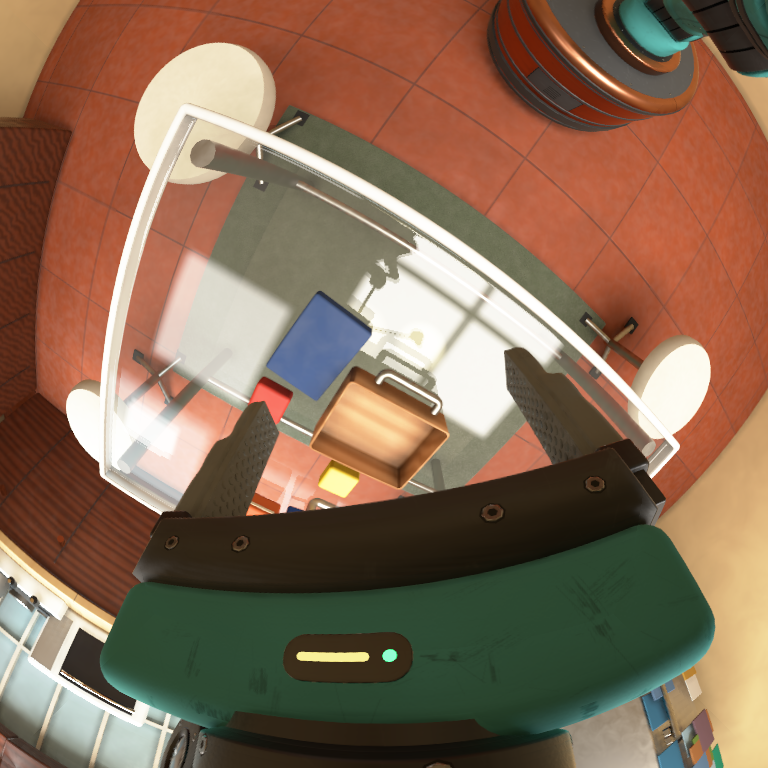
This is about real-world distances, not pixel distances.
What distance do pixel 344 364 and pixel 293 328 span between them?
0.083m

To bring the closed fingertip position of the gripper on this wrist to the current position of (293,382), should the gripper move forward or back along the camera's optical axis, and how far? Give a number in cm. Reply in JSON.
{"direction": "forward", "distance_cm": 30.9}

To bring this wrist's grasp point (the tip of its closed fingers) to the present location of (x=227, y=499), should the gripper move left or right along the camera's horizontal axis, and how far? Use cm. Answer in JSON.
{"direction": "left", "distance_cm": 5.5}

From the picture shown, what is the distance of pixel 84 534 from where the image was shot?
3.558 feet

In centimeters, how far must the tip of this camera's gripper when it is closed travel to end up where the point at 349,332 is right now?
28.8

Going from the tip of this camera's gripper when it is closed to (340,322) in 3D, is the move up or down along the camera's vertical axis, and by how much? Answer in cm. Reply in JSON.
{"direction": "up", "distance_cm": 8.2}

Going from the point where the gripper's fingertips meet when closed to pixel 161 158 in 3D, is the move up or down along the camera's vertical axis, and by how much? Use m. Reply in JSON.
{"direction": "up", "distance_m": 0.320}

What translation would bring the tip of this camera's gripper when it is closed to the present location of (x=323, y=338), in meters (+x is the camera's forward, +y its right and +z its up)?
(0.279, -0.078, 0.063)

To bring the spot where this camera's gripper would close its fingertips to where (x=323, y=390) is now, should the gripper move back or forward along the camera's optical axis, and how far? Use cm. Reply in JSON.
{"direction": "forward", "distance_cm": 31.5}

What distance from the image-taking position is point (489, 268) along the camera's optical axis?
1.342ft

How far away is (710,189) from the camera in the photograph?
0.843 meters

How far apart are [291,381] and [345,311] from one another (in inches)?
4.91

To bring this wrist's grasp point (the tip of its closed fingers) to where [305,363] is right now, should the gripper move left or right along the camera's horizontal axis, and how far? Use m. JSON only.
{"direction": "left", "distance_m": 0.106}

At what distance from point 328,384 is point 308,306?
112mm

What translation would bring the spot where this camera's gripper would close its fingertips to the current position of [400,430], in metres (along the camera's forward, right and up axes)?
(0.368, 0.025, -0.067)

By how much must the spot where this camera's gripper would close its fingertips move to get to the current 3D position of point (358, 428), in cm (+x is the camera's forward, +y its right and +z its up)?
(36.7, -3.9, -6.4)

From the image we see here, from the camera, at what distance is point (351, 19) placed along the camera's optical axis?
26.57 inches

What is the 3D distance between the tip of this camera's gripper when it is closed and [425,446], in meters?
0.375

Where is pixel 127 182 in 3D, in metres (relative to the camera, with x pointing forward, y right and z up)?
(0.915, -1.024, 0.804)

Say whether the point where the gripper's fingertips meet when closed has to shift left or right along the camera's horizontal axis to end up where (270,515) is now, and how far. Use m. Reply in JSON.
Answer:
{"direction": "left", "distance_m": 0.025}
